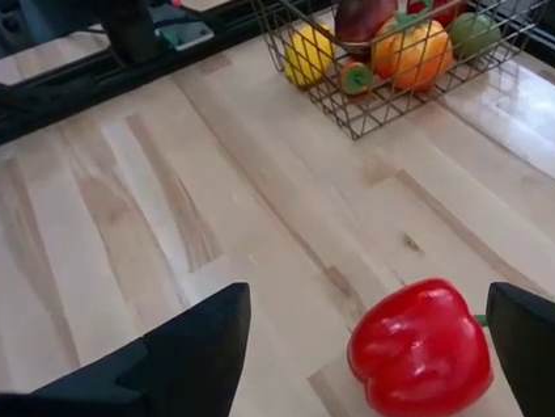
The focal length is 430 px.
The red bell pepper at (x=418, y=353) has a width of 7.1 cm.
Along the camera's viewing axis, the red bell pepper at (x=418, y=353) is 22.9 cm out.
